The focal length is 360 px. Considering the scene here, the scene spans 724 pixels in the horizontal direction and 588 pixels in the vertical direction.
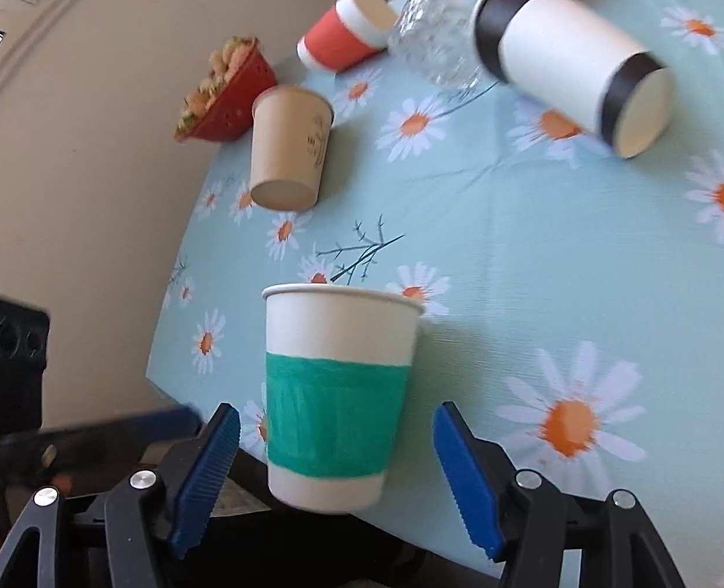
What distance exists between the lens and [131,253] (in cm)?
62.3

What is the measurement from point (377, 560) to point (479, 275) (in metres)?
0.462

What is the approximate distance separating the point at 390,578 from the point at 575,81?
64.0 cm

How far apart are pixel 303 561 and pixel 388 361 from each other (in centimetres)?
33.8

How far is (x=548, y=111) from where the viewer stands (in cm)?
16.7

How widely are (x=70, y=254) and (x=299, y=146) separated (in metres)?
0.588

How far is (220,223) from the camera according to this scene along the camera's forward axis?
0.381 meters

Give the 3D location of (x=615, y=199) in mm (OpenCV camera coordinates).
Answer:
(119, -46, 133)

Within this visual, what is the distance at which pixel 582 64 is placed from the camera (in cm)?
10.5

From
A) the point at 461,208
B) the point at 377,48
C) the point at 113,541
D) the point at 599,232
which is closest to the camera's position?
the point at 113,541

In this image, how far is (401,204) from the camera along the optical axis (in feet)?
0.711

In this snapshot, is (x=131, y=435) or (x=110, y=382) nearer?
(x=131, y=435)

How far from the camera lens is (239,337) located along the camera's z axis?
0.282 meters

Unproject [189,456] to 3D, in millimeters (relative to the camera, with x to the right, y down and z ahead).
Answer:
(-45, 43, 79)

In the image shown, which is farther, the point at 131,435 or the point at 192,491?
the point at 131,435

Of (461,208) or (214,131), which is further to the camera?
(214,131)

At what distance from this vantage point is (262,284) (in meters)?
0.283

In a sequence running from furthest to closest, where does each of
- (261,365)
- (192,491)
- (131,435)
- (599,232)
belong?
(261,365) → (599,232) → (131,435) → (192,491)

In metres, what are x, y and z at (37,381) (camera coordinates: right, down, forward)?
(-0.206, 0.052, 0.153)

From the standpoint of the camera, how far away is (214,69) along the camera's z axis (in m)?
0.424

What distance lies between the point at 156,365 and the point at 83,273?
355mm

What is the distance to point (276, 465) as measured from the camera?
0.436ft

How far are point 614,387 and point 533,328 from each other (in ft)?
0.148
